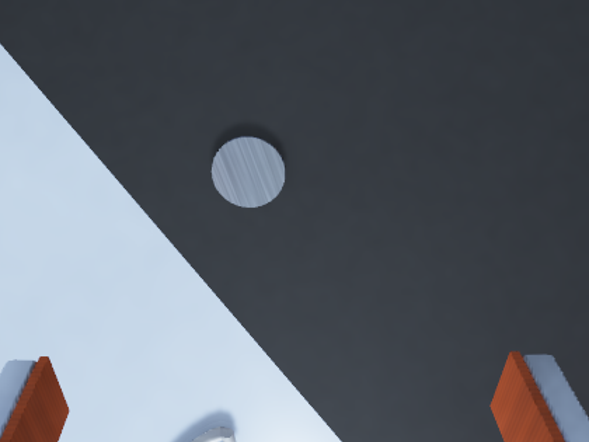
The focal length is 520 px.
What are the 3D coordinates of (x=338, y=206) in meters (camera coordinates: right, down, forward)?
(0.015, -0.005, 0.180)

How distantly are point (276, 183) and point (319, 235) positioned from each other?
2.5cm

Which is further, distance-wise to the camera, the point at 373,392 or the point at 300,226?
the point at 373,392

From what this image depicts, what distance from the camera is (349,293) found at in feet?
0.638

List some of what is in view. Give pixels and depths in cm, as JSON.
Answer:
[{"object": "coin", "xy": [248, 171], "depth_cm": 17.3}]

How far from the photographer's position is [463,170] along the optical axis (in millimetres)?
174

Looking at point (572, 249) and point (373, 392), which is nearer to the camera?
point (572, 249)

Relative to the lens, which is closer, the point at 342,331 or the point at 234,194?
the point at 234,194

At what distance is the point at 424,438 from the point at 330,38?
168 millimetres

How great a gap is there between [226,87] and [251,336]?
9.5 centimetres

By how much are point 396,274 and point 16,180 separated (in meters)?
0.138

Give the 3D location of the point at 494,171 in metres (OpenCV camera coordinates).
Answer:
(0.065, -0.016, 0.175)

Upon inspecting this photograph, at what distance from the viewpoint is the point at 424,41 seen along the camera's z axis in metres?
0.158

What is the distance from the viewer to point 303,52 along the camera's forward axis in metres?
0.160

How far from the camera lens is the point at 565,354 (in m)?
0.204

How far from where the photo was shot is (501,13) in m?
0.155

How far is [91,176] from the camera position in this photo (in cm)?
17.7

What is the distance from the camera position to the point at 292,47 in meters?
0.159
